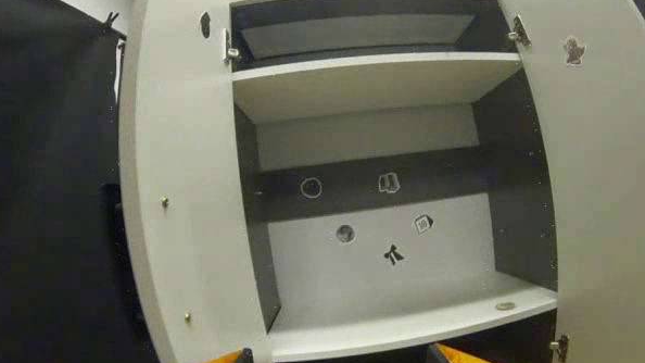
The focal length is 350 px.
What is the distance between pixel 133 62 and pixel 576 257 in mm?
587

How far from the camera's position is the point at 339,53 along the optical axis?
0.72 meters

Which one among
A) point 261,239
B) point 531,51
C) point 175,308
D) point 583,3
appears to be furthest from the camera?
point 261,239

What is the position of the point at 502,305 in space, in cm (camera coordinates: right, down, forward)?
(29.6, 23.2, 49.4)

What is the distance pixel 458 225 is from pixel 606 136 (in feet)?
1.46

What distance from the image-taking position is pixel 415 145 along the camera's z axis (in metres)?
0.73

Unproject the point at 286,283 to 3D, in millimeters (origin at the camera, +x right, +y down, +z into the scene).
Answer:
(-79, 239, 705)

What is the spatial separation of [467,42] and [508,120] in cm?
22.5

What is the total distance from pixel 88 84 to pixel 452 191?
3.548 ft

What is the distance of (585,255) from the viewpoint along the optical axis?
1.265ft

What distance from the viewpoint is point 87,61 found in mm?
853

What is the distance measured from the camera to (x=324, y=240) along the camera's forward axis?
0.71 m

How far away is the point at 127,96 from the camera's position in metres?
0.20

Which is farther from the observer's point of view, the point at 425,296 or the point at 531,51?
the point at 425,296

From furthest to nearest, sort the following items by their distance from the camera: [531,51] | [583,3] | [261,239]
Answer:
[261,239]
[531,51]
[583,3]

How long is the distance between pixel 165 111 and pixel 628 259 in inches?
20.50

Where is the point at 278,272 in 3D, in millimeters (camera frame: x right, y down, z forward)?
(-94, 212, 706)

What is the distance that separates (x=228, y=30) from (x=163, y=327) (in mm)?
448

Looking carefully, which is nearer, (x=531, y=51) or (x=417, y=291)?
(x=531, y=51)

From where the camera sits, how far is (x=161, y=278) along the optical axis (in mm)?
206

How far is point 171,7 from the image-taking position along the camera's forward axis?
25.5 cm

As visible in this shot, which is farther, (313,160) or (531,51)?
(313,160)

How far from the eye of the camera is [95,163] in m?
0.89
